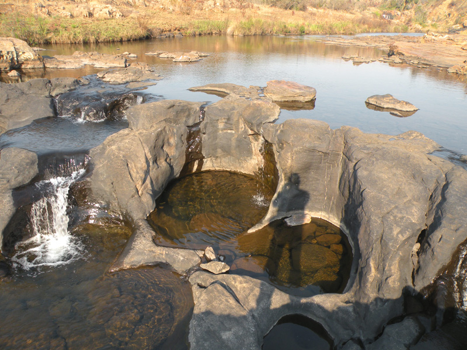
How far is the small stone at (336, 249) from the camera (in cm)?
639.3
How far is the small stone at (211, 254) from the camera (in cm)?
604.7
